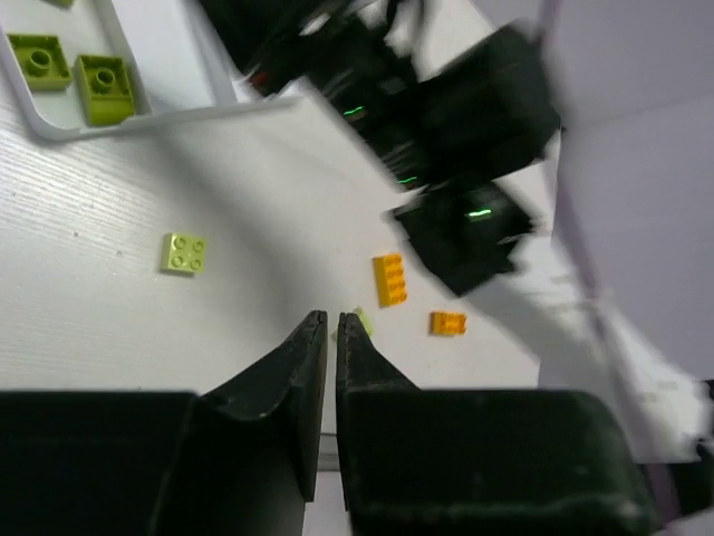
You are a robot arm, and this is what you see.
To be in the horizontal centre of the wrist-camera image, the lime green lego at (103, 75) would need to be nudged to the right.
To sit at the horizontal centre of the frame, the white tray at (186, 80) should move right.
